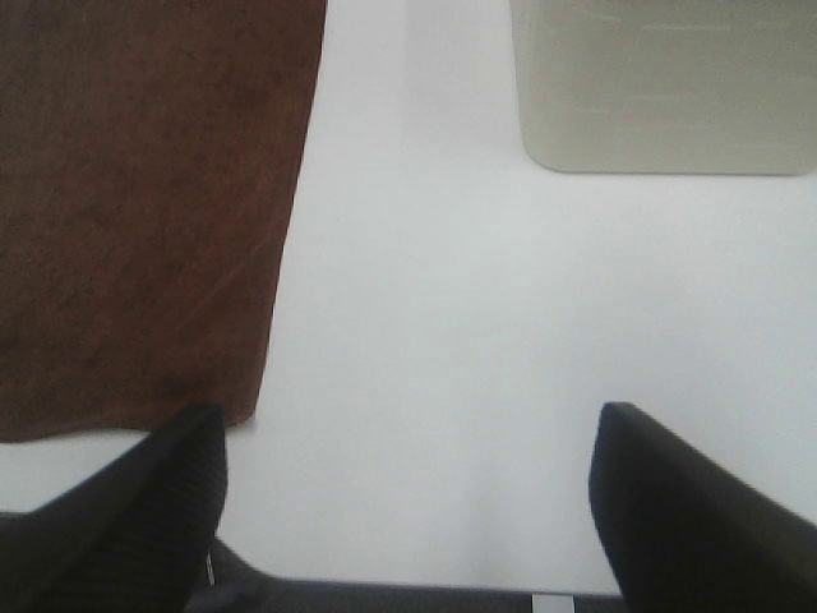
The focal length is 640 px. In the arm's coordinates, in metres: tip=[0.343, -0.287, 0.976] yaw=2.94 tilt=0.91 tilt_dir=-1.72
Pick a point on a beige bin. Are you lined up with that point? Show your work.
Beige bin: pixel (633, 86)
Going straight down, the gripper lands at: (423, 588)
Offset right in the image: about 0.129 m
Offset up in the image: about 0.262 m
Image right, in the arm's axes = (cos(yaw), sin(yaw)) = (cos(2.94), sin(2.94)) = (-0.980, 0.200)
Image up, in the arm's axes = (-sin(yaw), cos(yaw)) = (-0.200, -0.980)
Move = offset right * image right + offset up * image up = 0.129 * (-0.980, 0.200) + 0.262 * (-0.200, -0.980) = (-0.179, -0.231) m
New position = tip + move = (0.343, -0.287) + (-0.179, -0.231) = (0.164, -0.518) m
Distance to move = sqrt((-0.179)^2 + (-0.231)^2) = 0.292 m
Lined up (within 0.02 m)? 0.292 >= 0.02, so no
